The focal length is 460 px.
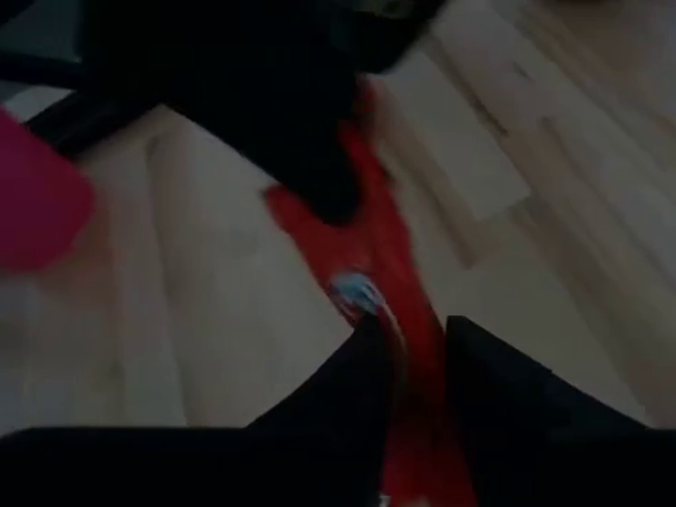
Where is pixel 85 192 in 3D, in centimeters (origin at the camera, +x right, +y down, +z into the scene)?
(-24.0, -5.8, 45.8)

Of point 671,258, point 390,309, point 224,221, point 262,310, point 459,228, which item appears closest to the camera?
point 390,309

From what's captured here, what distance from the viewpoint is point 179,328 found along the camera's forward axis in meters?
0.35

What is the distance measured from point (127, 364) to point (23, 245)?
160 mm

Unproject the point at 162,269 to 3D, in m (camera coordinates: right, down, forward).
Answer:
(-0.141, 0.013, 0.385)

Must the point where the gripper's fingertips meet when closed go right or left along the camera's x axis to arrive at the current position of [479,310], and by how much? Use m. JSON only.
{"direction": "right", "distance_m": 0.065}

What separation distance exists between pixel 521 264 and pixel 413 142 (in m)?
0.13

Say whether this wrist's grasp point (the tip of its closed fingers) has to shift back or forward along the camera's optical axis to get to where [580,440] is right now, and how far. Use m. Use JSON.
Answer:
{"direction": "back", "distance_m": 0.057}

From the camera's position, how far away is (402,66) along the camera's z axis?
1.273ft

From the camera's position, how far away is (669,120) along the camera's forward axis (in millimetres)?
274

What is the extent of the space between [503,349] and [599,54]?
32.7 centimetres

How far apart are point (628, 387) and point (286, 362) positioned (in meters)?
0.20

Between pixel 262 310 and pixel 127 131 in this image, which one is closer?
pixel 262 310

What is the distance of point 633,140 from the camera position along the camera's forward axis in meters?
0.28

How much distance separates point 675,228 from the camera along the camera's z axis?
0.24 meters

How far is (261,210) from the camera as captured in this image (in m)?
0.37

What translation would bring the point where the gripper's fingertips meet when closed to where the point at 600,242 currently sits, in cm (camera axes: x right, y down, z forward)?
(13.5, -2.6, 15.0)

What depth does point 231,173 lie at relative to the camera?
407mm

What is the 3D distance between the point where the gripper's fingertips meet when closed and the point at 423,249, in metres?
0.20

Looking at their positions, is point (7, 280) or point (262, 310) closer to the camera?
point (262, 310)

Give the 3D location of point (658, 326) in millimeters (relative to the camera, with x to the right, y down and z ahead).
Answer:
(169, 38, 226)

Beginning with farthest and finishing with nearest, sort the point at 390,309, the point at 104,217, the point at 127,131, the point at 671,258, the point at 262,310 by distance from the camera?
the point at 127,131 > the point at 104,217 > the point at 262,310 > the point at 671,258 > the point at 390,309

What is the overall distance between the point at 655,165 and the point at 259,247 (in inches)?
10.84

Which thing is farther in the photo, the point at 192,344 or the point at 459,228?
the point at 192,344

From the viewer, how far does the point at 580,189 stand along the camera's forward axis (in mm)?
277

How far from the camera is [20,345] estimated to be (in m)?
0.41

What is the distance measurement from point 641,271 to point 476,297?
3.65 inches
